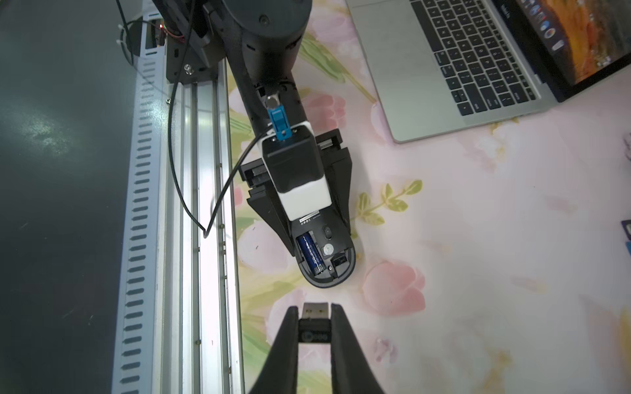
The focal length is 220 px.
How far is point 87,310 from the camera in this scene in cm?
24.2

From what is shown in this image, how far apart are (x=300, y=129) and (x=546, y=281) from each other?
304 mm

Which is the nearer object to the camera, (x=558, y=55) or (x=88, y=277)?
(x=88, y=277)

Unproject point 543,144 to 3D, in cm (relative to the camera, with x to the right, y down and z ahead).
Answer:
(29.0, -5.6, 27.7)

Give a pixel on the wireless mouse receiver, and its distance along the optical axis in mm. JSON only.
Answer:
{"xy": [314, 328], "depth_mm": 89}

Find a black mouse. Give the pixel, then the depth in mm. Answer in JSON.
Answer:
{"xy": [324, 253], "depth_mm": 218}

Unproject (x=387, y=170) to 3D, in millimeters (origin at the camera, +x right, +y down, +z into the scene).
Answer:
(93, -25, 274)

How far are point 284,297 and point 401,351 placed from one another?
12.9cm

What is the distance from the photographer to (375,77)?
305 mm

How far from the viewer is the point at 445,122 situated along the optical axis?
28.2 cm

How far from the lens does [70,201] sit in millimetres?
276

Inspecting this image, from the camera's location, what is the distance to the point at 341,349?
0.226ft

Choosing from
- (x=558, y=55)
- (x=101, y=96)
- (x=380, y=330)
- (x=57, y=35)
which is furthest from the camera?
(x=57, y=35)

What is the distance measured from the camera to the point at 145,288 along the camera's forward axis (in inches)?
9.67

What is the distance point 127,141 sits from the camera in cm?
29.7

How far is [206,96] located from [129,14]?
0.698ft

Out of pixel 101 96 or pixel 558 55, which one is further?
pixel 101 96

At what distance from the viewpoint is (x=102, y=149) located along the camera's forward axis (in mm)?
294

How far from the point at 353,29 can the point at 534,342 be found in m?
0.42
